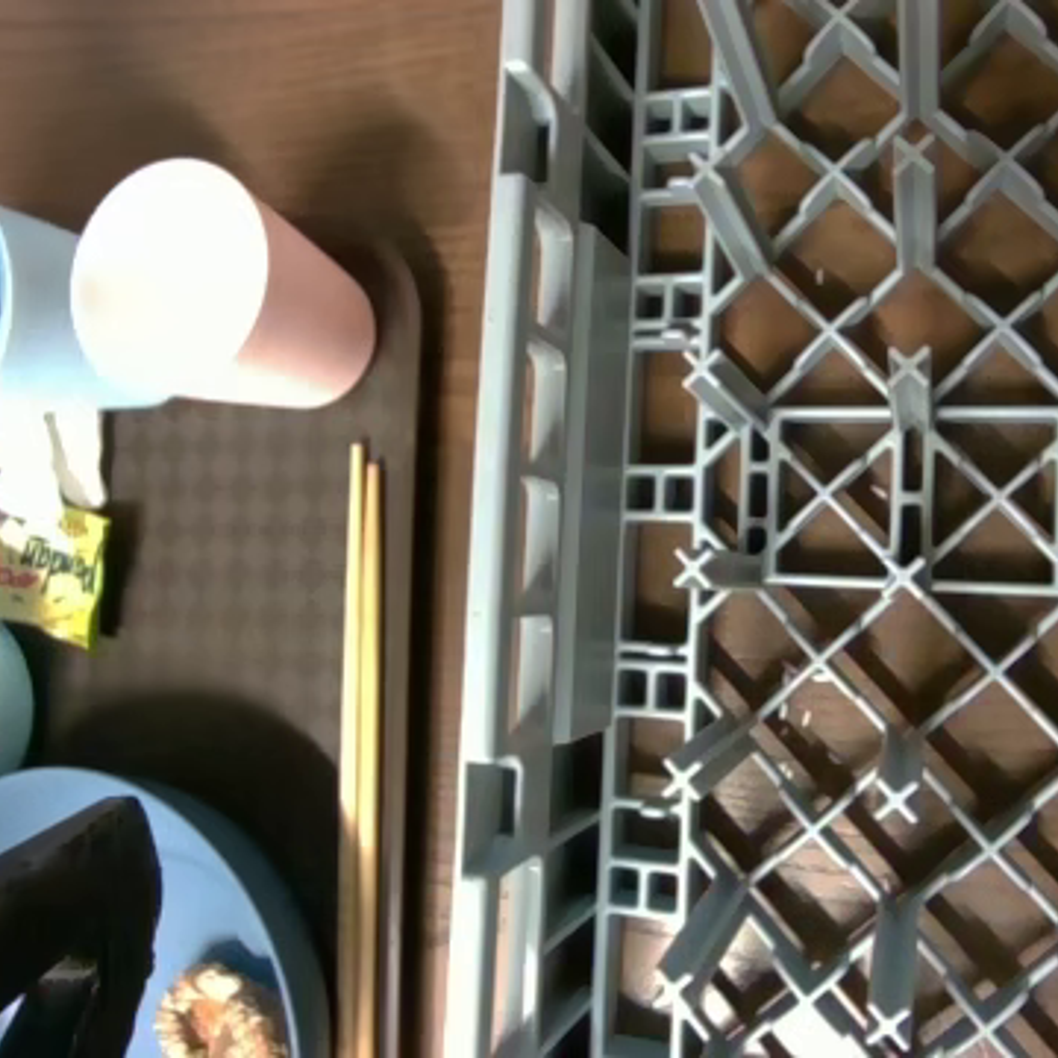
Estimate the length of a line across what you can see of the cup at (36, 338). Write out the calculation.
Actual span ≈ 6.7 cm
Opposite edges: (36, 221), (36, 409)
Span in pixels = 409 − 221 = 188 px
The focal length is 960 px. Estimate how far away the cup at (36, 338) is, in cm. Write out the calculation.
Depth = focal length × actual span / span in pixels = 960 × 6.7 / 188 = 34.2 cm
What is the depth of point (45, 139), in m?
0.439
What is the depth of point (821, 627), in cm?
31.7
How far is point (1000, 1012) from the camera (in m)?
0.286
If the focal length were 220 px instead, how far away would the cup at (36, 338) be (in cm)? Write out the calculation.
Depth = focal length × actual span / span in pixels = 220 × 6.7 / 188 = 7.8 cm
